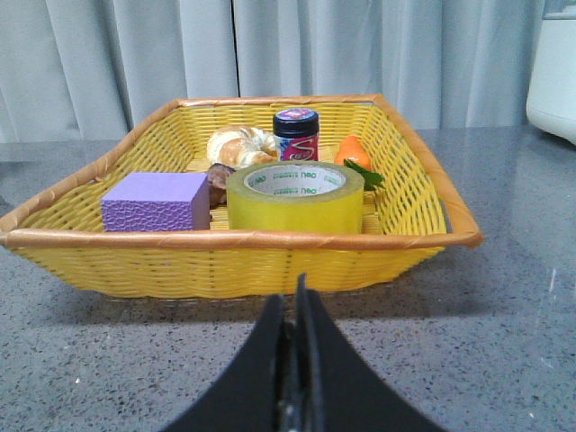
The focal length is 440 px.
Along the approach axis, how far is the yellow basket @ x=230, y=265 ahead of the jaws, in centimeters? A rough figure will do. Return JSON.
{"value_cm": 14}
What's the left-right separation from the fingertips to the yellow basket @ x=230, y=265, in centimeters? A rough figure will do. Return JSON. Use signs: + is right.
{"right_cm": -4}
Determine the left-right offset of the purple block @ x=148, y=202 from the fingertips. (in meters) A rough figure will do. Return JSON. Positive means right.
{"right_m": -0.10}
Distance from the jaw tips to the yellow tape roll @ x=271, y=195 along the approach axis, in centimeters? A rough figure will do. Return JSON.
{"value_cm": 20}
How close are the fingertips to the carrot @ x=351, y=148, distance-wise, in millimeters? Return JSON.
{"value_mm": 376}
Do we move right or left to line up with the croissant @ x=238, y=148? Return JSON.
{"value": "left"}
